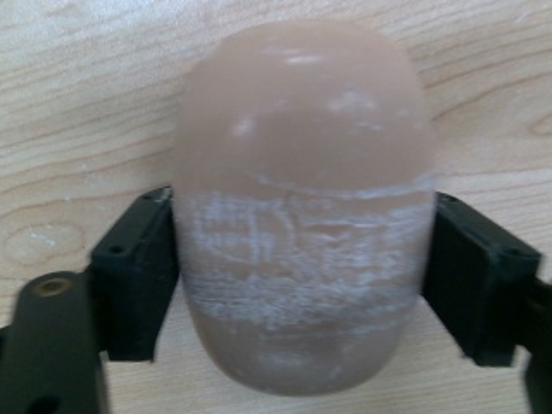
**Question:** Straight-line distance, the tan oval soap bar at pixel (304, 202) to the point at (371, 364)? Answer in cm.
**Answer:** 4.0 centimetres

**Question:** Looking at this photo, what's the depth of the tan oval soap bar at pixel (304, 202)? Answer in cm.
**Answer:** 6.4 centimetres

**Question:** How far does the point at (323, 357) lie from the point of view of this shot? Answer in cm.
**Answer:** 7.5 centimetres

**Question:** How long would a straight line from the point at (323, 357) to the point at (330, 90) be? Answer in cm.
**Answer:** 5.1 centimetres

